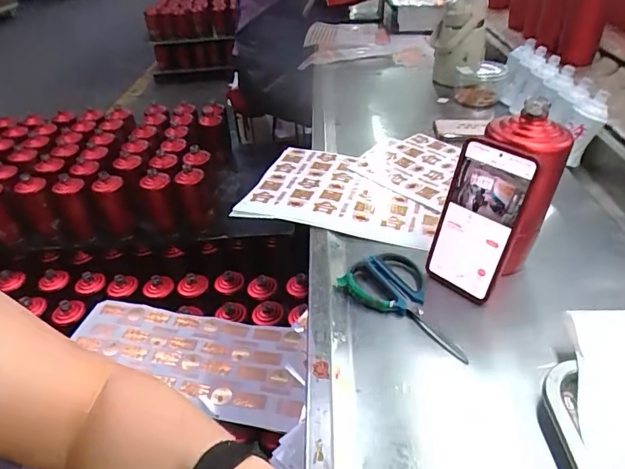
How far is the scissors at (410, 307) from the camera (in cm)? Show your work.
Opposite edges: (335, 284), (468, 361)
Actual size parallel to the image plane: about 17.0 cm
Size in pixels = sqrt((468 - 335)^2 + (361 - 284)^2) = 154 px
Focal length: about 460 px
Distance from the camera = focal length * actual size / size in pixels = 460 * 17.0 / 154 = 50.8 cm
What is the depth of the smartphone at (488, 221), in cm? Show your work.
Opposite edges: (503, 145), (453, 291)
Actual size parallel to the image plane: about 16.5 cm
Size in pixels = sqrt((503 - 453)^2 + (291 - 145)^2) = 154 px
Distance from the camera = focal length * actual size / size in pixels = 460 * 16.5 / 154 = 49.3 cm
